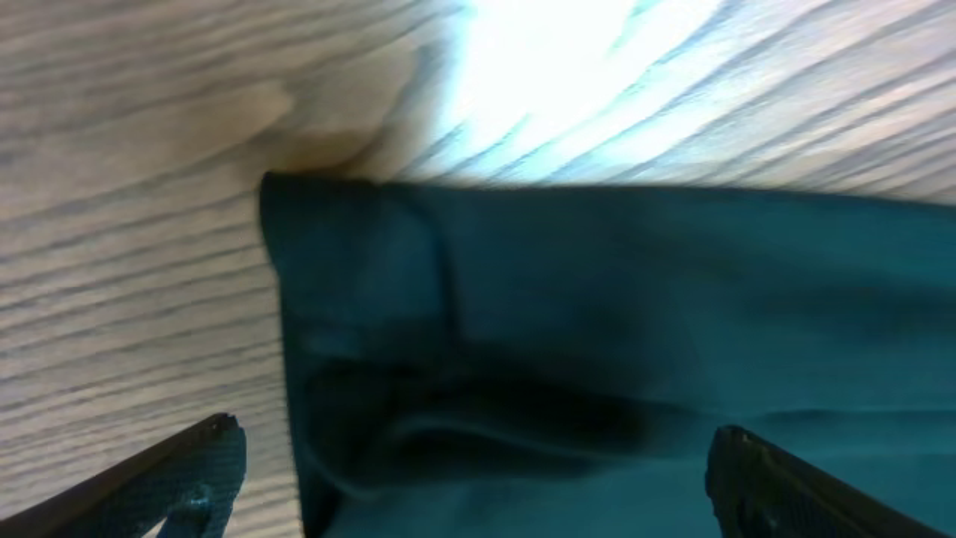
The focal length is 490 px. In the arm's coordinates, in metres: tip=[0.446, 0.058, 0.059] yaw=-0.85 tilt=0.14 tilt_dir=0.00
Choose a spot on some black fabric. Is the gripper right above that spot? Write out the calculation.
Black fabric: pixel (535, 334)
Where the gripper would land: (458, 310)
Offset right in the image: about 0.025 m
Offset up in the image: about -0.010 m
Image right, in the arm's axes = (cos(yaw), sin(yaw)) = (cos(-0.85), sin(-0.85)) = (0.660, -0.751)
Image up, in the arm's axes = (-sin(yaw), cos(yaw)) = (0.751, 0.660)
Move = offset right * image right + offset up * image up = 0.025 * (0.660, -0.751) + (-0.010) * (0.751, 0.660) = (0.009, -0.025) m
Target = tip + move = (0.446, 0.058) + (0.009, -0.025) = (0.455, 0.033) m
Distance to move = sqrt(0.009^2 + (-0.025)^2) = 0.027 m
Lined up (within 0.02 m)? 0.027 >= 0.02, so no
